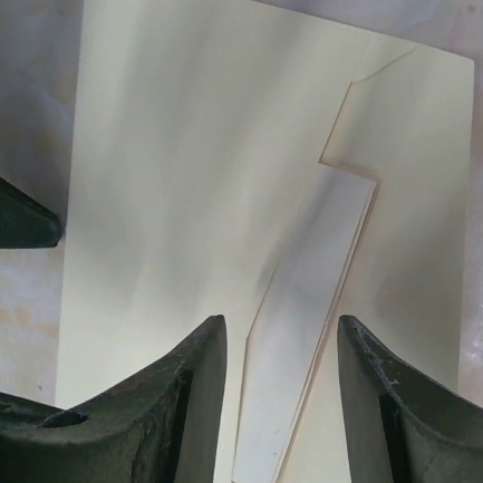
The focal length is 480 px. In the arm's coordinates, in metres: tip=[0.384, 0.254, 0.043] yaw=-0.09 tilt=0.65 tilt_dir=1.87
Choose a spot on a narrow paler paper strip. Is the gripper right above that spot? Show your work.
Narrow paler paper strip: pixel (303, 322)
Spot straight below the gripper: (301, 299)
Offset right in the image ≈ 0.001 m
Offset up in the image ≈ -0.009 m
Image right, in the arm's axes = (cos(yaw), sin(yaw)) = (cos(-0.09), sin(-0.09)) = (0.996, -0.090)
Image up, in the arm's axes = (-sin(yaw), cos(yaw)) = (0.090, 0.996)
Move = offset right × image right + offset up × image up = 0.001 × (0.996, -0.090) + (-0.009) × (0.090, 0.996) = (0.000, -0.009) m
Target = tip + move = (0.384, 0.254) + (0.000, -0.009) = (0.384, 0.245) m
Distance to move = √(0.000² + (-0.009)²) = 0.009 m
Lined up (within 0.02 m)? 0.009 < 0.02, so yes
